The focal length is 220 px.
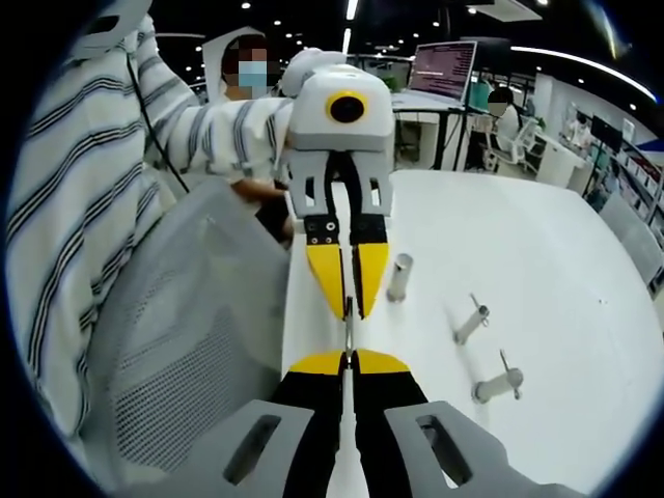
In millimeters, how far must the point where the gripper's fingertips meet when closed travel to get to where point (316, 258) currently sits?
62

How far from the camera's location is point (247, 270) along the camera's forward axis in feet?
0.836

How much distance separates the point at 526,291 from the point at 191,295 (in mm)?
439

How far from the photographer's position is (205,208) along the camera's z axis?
0.208m

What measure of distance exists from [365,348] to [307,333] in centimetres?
6.6

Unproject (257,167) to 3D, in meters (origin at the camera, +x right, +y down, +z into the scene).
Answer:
(-0.109, -0.110, 0.252)

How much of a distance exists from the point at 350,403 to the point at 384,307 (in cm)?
11.8

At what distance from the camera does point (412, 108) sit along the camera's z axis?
1.523 ft

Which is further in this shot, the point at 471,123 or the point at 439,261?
the point at 471,123

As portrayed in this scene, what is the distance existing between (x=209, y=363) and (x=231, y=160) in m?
0.238

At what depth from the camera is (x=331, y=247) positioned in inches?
5.30

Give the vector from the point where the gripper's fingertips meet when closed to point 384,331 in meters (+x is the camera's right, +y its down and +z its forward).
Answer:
(0.042, 0.024, 0.106)

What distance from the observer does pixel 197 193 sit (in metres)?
0.199

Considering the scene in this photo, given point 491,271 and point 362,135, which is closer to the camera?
point 362,135

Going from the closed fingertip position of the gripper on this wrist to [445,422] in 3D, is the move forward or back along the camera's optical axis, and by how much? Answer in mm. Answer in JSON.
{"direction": "back", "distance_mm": 82}

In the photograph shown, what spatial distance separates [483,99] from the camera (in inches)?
43.95

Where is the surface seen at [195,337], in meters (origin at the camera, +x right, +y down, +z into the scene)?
(-0.146, 0.083, 0.171)

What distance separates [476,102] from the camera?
3.866 feet

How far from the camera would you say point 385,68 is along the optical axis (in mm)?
3387

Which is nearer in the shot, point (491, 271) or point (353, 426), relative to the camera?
point (353, 426)

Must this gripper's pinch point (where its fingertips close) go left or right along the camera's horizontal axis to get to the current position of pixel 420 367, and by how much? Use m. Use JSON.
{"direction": "right", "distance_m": 0.077}

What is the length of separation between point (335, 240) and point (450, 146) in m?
2.035

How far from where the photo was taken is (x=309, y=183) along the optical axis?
0.502ft

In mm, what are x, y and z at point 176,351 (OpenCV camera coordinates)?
(-153, 90, 146)

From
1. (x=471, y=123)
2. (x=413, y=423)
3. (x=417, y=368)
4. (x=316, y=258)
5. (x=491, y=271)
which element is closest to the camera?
(x=413, y=423)

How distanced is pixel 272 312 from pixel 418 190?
0.378 m

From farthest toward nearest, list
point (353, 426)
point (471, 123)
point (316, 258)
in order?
1. point (471, 123)
2. point (353, 426)
3. point (316, 258)
